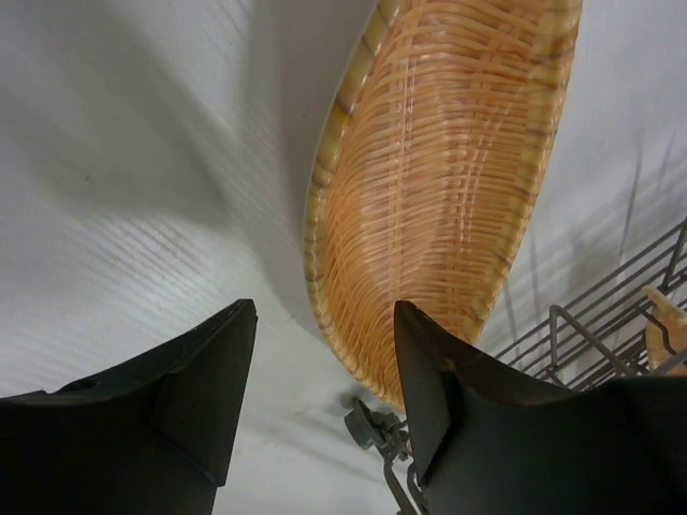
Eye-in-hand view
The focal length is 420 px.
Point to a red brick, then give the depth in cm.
I don't see the red brick anywhere in the frame.

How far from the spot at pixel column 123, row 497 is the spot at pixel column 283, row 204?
11.6 cm

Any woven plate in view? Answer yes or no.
yes

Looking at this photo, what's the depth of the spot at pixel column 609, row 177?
25.8 cm

